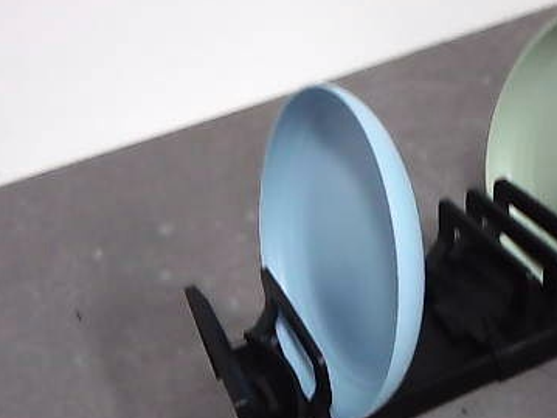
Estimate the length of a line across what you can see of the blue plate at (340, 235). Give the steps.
Actual size ≈ 18.9 cm
Edges: (309, 87), (374, 410)
Size in pixels = √((374 - 309)² + (410 - 87)²) = 329 px
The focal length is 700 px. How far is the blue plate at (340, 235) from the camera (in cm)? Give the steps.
Depth = focal length · actual size / size in pixels = 700 · 18.9 / 329 = 40.2 cm
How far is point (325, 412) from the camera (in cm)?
42.3
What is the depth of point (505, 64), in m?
0.800
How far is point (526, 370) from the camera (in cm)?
46.3
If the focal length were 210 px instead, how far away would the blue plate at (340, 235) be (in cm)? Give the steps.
Depth = focal length · actual size / size in pixels = 210 · 18.9 / 329 = 12.1 cm
